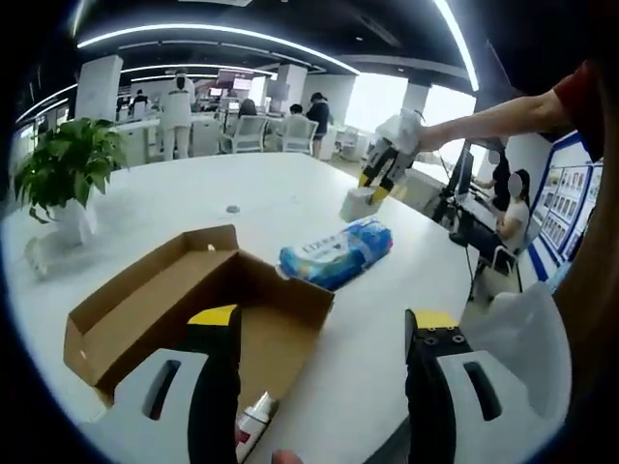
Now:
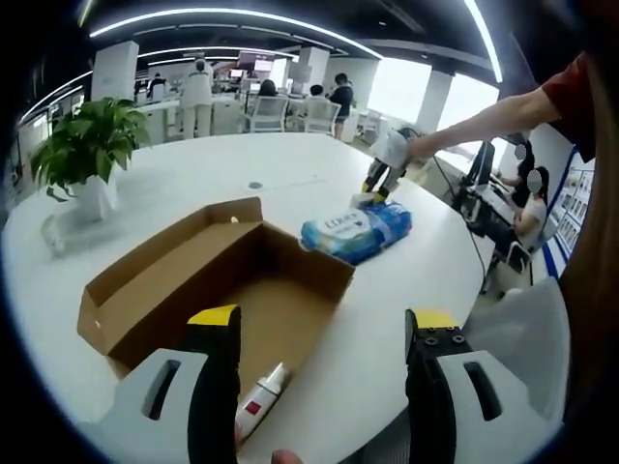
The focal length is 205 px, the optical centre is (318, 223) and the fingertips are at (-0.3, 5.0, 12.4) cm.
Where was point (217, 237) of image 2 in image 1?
[194, 265]
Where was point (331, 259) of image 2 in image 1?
[309, 286]
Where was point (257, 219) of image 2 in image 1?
[233, 248]
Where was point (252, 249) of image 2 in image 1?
[230, 278]
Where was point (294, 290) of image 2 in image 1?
[275, 318]
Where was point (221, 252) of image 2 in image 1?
[199, 282]
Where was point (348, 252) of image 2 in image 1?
[327, 277]
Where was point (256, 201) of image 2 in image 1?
[231, 228]
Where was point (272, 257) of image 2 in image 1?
[250, 285]
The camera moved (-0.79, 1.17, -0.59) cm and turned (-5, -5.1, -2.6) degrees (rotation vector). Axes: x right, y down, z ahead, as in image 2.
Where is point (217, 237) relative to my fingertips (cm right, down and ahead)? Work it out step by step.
Match in image 1: (194, 265)
Lens distortion: too large to triangulate
Estimated depth ≈ 29.0 cm
Right of the camera ≈ -15.7 cm
Down from the camera ≈ 2.1 cm
Offset = (right, down, depth) - fingertips = (-15.7, 2.1, 29.0) - (-0.3, 5.0, 12.4) = (-15.4, -2.9, 16.6) cm
If I closed now, would that point be between the fingertips? no
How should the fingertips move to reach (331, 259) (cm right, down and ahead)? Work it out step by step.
Match in image 1: (309, 286)
Lens distortion: small
Corrected for the turn = (309, 286) rotated by (5, 5.1, 2.6) degrees = (325, 267)
Shift in y = 267 - 259 = 8 px, too small to triangulate
Estimated depth ≈ 27.1 cm
Right of the camera = (x - centre x) · depth / focal length = (331 - 318) · 27.1 / 205 = 1.7 cm
Down from the camera = (y - centre y) · depth / focal length = (259 - 223) · 27.1 / 205 = 4.8 cm
Offset = (right, down, depth) - fingertips = (1.7, 4.8, 27.1) - (-0.3, 5.0, 12.4) = (2.0, -0.2, 14.7) cm
If I closed now, would that point be between the fingertips? no
